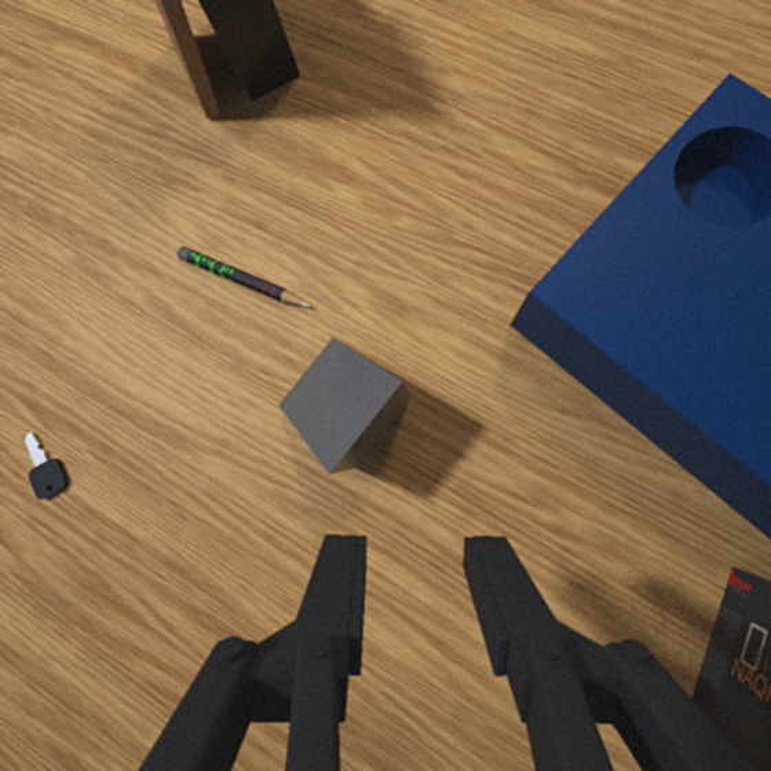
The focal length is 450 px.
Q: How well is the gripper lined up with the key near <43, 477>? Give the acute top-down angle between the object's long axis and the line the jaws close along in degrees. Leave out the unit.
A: 60
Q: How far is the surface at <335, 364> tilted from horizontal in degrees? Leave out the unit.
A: 46
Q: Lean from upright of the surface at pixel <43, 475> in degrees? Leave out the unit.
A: 90
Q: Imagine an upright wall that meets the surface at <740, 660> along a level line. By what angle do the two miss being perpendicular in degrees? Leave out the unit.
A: 90
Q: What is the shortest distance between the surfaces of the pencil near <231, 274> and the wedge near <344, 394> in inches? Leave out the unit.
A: 0.8
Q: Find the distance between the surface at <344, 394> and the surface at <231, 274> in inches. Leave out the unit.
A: 4.2
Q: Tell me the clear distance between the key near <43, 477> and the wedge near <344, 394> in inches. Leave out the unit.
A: 5.1
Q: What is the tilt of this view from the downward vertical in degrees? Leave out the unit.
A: 10
